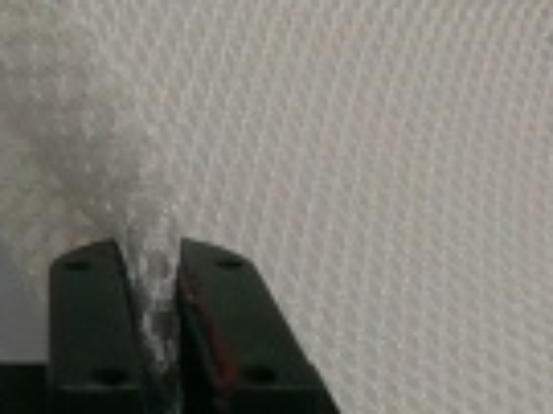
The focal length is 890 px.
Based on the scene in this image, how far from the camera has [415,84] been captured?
0.196m

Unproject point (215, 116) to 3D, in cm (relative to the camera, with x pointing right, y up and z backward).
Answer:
(-1.2, 1.7, -16.7)

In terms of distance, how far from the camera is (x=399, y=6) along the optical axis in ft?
0.658

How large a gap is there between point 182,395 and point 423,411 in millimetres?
71

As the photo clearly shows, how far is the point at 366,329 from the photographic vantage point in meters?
0.162

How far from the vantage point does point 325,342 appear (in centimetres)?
15.4

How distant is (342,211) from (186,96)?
1.43 inches

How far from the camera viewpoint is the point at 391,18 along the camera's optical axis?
0.652 feet

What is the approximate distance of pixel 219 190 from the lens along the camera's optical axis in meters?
0.160

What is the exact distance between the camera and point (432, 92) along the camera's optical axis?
0.198 m

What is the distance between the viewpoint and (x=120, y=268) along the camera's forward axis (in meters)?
0.106

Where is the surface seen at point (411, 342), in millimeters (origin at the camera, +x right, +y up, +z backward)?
(23, -24, -166)

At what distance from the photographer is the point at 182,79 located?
0.543ft

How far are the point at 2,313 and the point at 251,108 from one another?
61 millimetres

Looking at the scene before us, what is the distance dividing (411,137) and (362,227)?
26 mm

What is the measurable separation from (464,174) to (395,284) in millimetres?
33

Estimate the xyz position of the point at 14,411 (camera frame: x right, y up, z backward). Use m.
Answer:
(-0.024, -0.019, -0.080)
